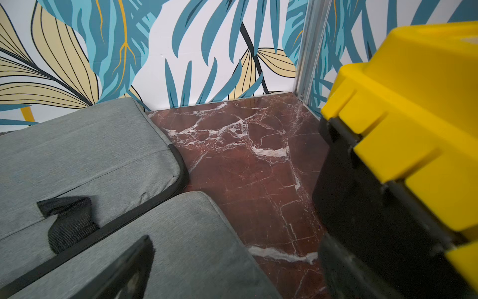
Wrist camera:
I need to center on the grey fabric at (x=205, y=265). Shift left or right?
To bring the tool in line with the grey fabric at (x=205, y=265), nudge it left.
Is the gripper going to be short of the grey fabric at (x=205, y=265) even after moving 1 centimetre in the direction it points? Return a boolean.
true
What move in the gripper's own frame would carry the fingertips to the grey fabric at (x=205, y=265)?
The fingertips will meet the grey fabric at (x=205, y=265) after a gripper-frame move of 0.028 m to the left, 0.065 m down and 0.027 m forward.
